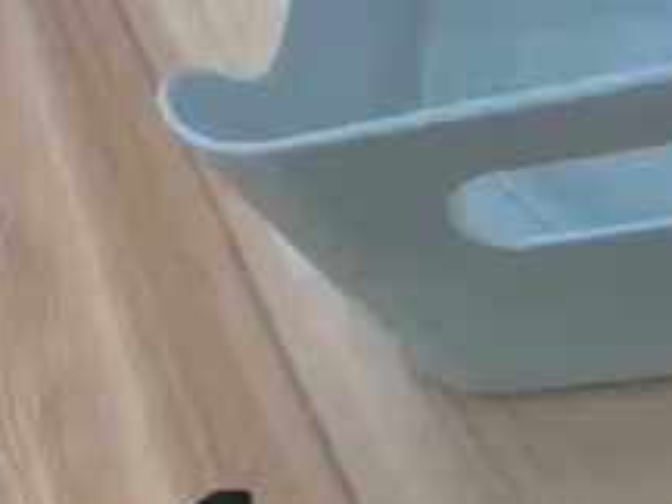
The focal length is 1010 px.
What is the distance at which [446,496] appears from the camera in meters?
0.184

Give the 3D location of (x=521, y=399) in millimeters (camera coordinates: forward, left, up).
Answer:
(189, -35, -28)

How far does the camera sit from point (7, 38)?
0.354 m

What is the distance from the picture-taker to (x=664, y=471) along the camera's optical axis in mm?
169

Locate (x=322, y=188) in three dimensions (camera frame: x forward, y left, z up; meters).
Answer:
(0.135, 0.002, 0.008)

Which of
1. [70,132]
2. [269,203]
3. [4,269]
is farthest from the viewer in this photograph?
[70,132]

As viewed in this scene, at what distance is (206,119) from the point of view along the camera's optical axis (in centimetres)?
15.3

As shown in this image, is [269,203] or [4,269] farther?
[4,269]

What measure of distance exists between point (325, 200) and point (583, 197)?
0.291 feet

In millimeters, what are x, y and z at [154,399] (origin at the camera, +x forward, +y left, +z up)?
(230, 41, -34)

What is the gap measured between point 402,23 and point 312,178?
115 millimetres

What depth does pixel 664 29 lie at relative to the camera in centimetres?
22.7

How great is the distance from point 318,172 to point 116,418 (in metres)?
0.120

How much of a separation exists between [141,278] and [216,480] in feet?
0.219

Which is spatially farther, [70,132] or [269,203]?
[70,132]

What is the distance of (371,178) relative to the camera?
0.132 metres

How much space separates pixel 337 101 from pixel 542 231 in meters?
0.050

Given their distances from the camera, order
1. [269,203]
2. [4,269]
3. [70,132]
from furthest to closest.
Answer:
[70,132] > [4,269] > [269,203]

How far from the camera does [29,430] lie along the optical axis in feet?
0.788

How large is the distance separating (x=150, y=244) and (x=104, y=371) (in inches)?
1.47

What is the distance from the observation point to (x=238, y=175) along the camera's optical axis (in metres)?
0.139

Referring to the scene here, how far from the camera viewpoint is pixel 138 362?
23.8 centimetres
